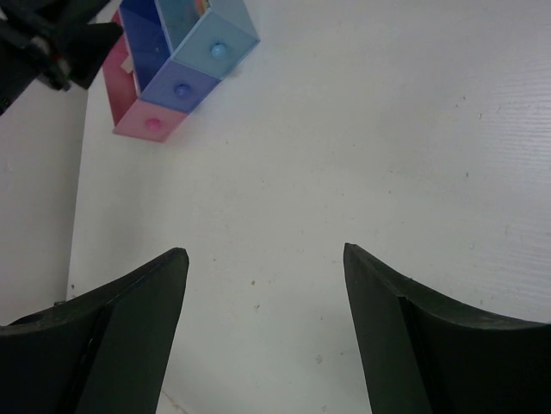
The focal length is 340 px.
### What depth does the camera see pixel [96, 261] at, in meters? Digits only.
0.644

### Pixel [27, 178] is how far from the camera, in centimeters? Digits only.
69.0

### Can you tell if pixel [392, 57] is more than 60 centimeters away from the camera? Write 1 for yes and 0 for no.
0

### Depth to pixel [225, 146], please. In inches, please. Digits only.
16.8

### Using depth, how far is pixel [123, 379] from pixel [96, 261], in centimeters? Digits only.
63.6

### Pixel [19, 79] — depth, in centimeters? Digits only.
30.2

